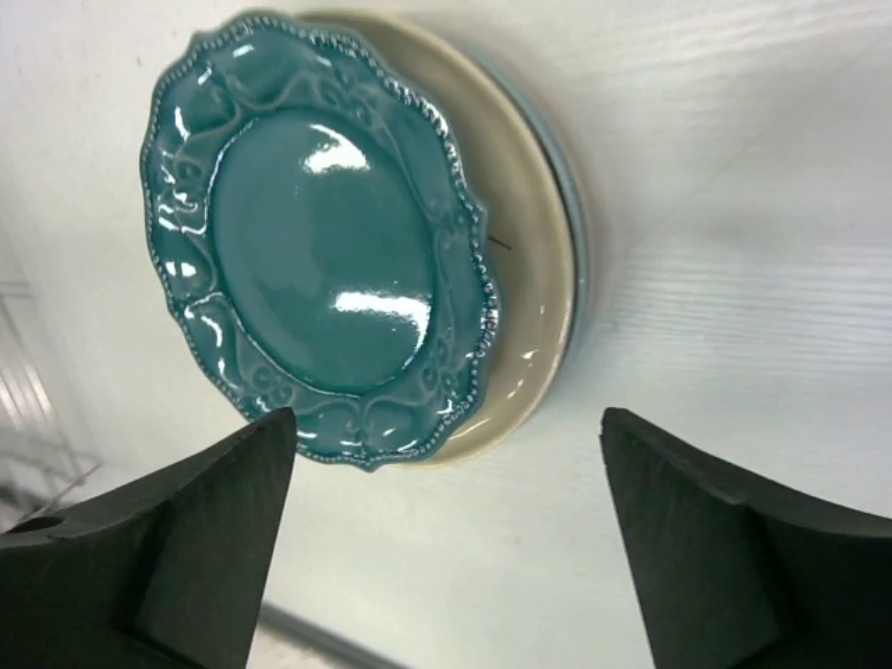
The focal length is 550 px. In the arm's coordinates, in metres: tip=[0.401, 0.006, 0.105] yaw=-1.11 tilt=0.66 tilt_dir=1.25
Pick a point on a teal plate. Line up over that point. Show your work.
Teal plate: pixel (317, 219)
Going straight down, the gripper lands at: (549, 325)
Gap right in the image: about -0.107 m
Gap up in the image: about 0.034 m
Image right, in the arm's axes = (cos(yaw), sin(yaw)) = (cos(-1.11), sin(-1.11)) = (0.445, -0.896)
Image up, in the arm's axes = (-sin(yaw), cos(yaw)) = (0.896, 0.445)
Move = gap right * image right + gap up * image up = -0.107 * (0.445, -0.896) + 0.034 * (0.896, 0.445) = (-0.017, 0.111) m
Target = tip + move = (0.401, 0.006) + (-0.017, 0.111) = (0.384, 0.117) m
Length of the move = sqrt((-0.017)^2 + 0.111^2) = 0.112 m
Lined up to begin with (within 0.02 m)? 0.112 >= 0.02, so no
